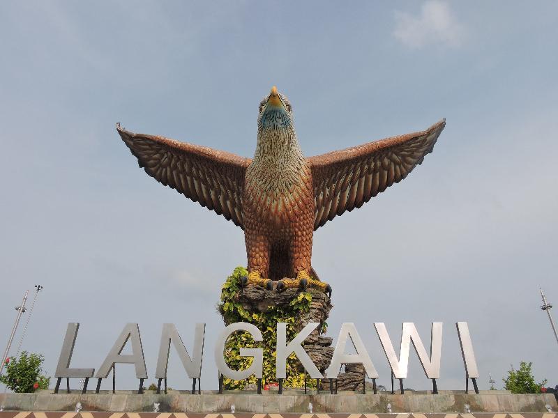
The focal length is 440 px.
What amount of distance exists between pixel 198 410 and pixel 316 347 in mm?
3771

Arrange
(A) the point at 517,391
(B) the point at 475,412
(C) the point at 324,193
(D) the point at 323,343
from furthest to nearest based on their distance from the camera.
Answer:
(A) the point at 517,391, (C) the point at 324,193, (D) the point at 323,343, (B) the point at 475,412

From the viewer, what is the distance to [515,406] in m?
7.37

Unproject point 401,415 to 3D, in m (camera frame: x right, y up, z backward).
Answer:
(2.00, -3.38, -7.16)

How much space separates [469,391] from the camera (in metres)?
8.13

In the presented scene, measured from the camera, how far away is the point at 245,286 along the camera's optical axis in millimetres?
10953

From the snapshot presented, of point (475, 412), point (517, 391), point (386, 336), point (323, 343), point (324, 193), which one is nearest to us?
point (475, 412)

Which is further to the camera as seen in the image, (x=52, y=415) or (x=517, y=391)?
(x=517, y=391)

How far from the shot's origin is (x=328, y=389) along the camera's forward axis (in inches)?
388

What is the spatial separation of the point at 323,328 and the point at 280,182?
394 cm

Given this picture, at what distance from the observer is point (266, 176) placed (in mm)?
11461

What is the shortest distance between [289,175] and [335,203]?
2473mm

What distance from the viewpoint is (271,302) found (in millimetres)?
10875

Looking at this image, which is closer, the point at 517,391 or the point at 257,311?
the point at 257,311

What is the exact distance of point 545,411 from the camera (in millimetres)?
7301

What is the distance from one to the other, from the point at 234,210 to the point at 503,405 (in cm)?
870

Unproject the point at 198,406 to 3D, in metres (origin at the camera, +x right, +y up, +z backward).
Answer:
(-1.36, -3.34, -7.41)

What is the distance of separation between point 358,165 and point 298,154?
210cm

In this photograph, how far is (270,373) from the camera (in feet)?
34.3

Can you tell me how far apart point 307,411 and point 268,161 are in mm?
6252

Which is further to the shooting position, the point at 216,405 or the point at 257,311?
the point at 257,311

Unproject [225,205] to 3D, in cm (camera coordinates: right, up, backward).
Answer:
(-165, 10, -1359)

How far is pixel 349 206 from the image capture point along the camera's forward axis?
13.5m
